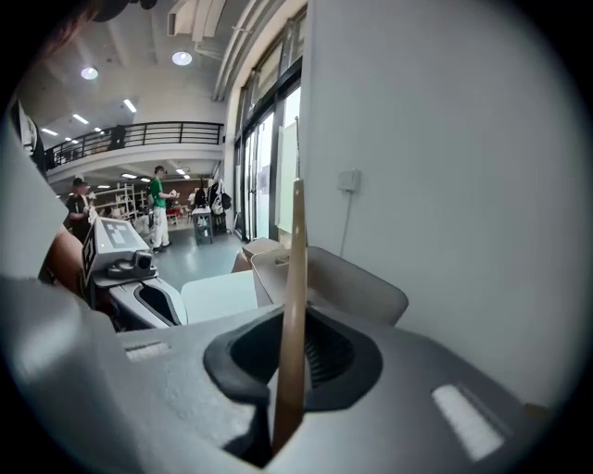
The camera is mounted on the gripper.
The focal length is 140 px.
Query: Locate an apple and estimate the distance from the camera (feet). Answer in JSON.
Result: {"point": null, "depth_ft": null}
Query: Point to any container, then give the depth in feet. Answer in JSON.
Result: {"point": [352, 282], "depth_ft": 1.3}
